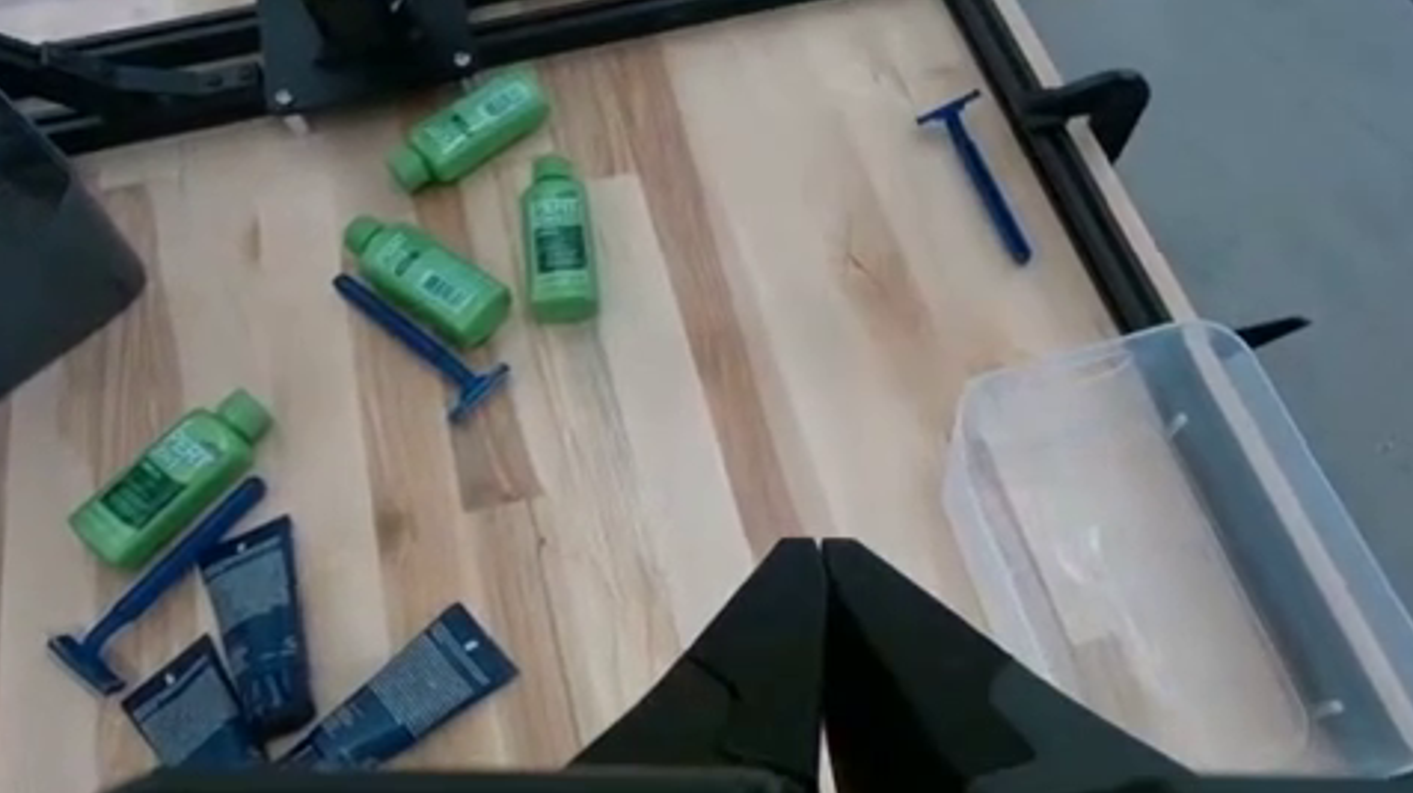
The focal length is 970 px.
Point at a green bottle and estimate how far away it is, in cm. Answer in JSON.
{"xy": [197, 461], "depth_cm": 46.5}
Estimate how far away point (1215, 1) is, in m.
1.901
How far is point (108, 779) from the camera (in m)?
0.424
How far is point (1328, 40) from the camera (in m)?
1.860
